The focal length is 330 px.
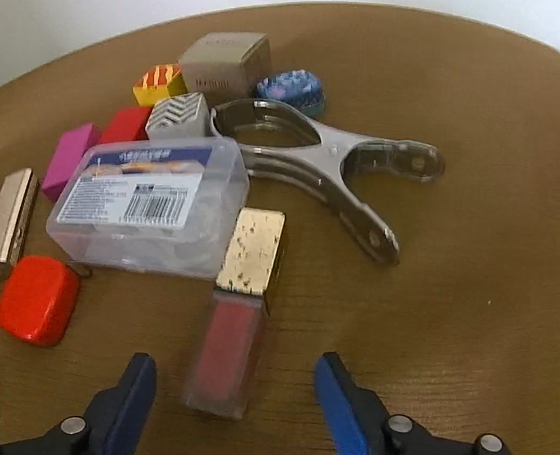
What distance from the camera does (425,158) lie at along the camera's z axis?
0.533 feet

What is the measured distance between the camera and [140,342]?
13.8 centimetres

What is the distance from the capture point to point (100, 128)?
0.703ft

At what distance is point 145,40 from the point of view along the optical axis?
28.9 centimetres

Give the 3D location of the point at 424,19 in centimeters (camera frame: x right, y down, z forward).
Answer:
(17.2, -24.4, 30.5)

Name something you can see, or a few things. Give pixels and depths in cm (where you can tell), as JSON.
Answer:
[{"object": "orange case", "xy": [38, 299], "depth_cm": 12.9}, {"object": "pink block", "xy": [73, 162]}, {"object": "metal clip", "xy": [334, 167], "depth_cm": 15.2}, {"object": "zigzag cube", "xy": [178, 124], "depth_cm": 17.1}, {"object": "labelled clear box", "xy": [151, 208]}, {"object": "gold bar", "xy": [11, 218], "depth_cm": 16.0}]

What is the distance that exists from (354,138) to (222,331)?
4.38 inches

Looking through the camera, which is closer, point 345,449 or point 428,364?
point 345,449

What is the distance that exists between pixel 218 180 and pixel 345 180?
6.1 centimetres

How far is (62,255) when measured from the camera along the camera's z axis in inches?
6.15

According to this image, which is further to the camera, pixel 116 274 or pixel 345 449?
pixel 116 274

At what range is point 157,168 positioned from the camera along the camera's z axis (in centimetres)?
14.8

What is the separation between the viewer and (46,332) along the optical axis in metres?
0.123

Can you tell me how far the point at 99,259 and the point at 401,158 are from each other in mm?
161

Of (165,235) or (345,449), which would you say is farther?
(165,235)

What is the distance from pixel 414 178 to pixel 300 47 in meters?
0.164

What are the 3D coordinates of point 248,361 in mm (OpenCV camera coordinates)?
(-11, 47, 110)

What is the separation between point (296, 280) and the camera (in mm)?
143
